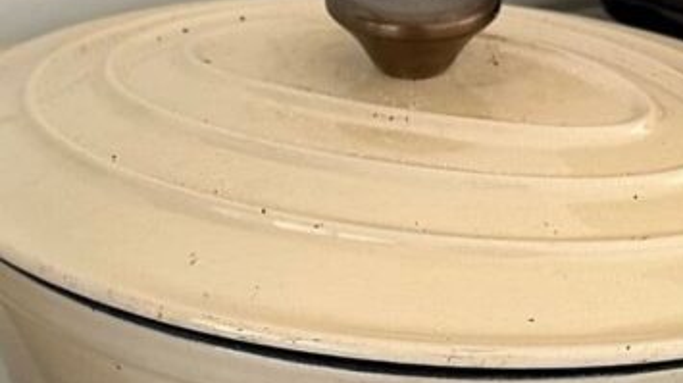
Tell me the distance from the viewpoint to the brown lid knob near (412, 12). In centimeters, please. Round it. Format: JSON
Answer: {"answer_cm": 79}
